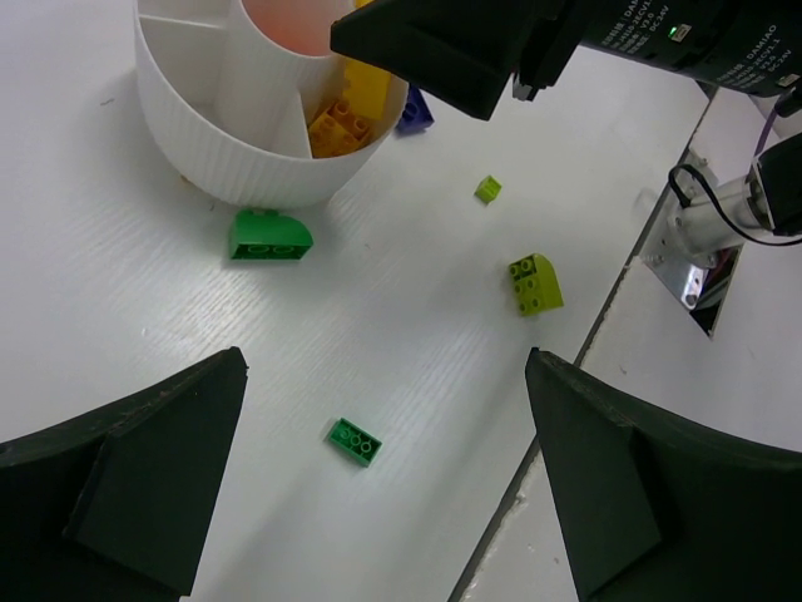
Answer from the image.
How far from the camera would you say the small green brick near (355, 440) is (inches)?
The camera is 12.6 in from the small green brick near (355, 440).
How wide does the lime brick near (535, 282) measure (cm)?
It measures about 3.7 cm.
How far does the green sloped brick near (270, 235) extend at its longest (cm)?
I'd guess 4.9 cm.
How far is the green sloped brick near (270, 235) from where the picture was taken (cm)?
Close to 30.3 cm.
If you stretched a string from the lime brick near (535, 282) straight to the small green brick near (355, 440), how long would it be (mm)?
Straight line: 191 mm.
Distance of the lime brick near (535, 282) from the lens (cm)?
Roughly 39.8 cm from the viewpoint.
